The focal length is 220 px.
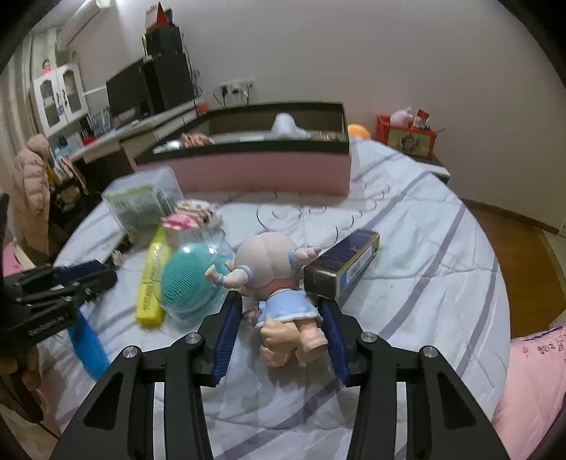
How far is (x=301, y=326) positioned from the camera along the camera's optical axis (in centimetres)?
9.4

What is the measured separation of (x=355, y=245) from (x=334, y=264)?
0.101ft

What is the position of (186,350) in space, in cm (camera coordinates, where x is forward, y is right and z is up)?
(6.8, -3.4, -3.9)

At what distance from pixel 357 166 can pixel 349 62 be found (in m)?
1.102

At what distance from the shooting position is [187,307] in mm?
122

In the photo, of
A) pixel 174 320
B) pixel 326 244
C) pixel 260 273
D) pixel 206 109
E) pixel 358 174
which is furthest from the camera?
pixel 206 109

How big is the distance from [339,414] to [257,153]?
0.214 metres

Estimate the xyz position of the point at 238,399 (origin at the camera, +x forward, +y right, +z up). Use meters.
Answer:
(0.093, -0.021, -0.083)

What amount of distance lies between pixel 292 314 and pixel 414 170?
25.6 centimetres

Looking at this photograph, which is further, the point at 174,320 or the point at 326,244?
the point at 326,244

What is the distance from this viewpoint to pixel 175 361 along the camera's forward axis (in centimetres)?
6.1

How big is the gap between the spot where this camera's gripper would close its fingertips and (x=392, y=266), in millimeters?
84

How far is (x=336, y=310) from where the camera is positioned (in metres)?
0.096

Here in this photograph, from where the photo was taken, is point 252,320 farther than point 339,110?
No

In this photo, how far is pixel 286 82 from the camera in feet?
3.313

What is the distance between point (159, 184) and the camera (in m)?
0.169

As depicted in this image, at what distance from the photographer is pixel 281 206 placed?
0.672 ft

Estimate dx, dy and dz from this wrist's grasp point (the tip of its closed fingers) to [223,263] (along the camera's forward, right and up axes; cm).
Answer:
(1.1, -3.8, 2.3)

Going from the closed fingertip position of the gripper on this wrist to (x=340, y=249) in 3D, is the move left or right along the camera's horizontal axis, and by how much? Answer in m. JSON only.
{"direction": "right", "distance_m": 0.035}

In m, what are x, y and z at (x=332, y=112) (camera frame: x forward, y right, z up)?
(0.333, 0.097, 0.233)

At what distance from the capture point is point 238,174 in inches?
8.65

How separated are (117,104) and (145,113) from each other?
0.347 metres

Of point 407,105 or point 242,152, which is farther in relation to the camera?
point 407,105

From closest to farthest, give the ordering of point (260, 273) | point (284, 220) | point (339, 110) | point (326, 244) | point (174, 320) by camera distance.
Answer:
point (260, 273) → point (174, 320) → point (326, 244) → point (284, 220) → point (339, 110)

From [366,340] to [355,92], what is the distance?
1.315 meters

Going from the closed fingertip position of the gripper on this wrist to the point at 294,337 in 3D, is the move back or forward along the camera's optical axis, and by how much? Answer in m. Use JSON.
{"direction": "back", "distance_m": 0.041}

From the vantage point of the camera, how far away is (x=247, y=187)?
22.9cm
